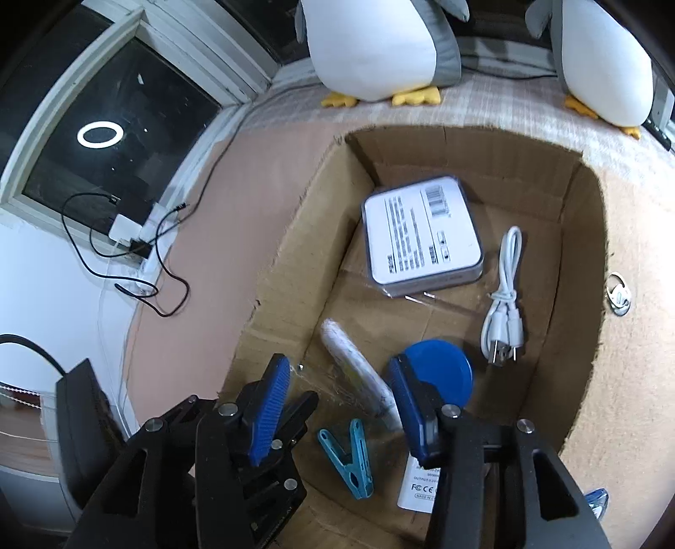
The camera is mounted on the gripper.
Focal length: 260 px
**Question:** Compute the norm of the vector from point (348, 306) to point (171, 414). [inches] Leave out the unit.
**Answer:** 6.2

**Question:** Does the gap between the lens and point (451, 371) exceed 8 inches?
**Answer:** no

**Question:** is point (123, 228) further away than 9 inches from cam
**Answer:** yes

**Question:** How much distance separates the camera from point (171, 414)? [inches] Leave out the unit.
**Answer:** 5.8

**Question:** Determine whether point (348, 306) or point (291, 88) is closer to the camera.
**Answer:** point (348, 306)

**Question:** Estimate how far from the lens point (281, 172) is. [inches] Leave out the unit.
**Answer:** 11.0

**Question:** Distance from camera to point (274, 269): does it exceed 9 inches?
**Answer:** no

